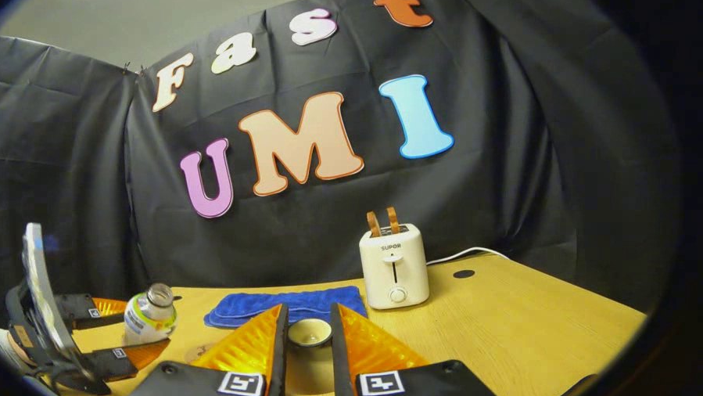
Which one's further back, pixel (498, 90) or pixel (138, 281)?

pixel (138, 281)

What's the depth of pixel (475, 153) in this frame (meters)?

0.689

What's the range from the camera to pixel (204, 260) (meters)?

0.828

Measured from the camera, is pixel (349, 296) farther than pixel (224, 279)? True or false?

false

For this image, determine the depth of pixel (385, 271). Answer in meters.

0.456

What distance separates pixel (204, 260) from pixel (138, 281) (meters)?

0.458

